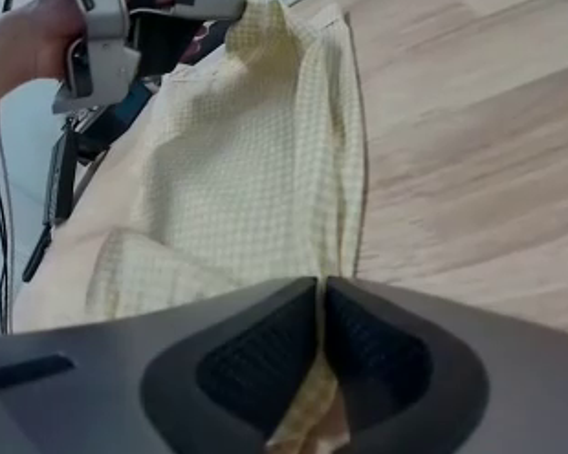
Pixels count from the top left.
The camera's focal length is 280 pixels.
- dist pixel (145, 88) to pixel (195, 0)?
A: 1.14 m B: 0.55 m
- B
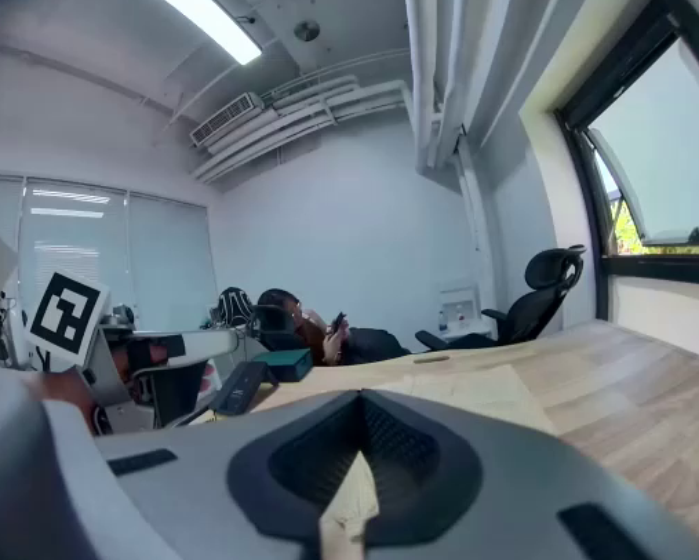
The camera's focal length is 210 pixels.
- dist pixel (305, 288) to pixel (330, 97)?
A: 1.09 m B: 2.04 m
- B
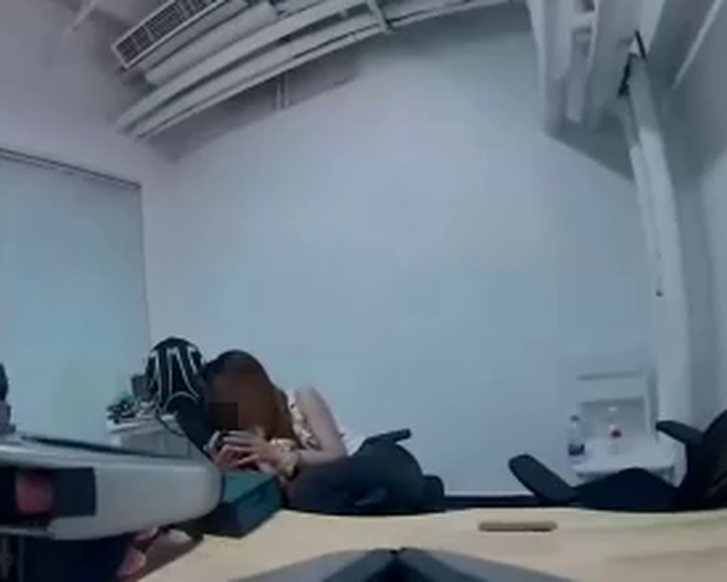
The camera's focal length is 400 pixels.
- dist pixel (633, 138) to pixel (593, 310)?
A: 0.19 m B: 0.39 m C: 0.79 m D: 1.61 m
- C
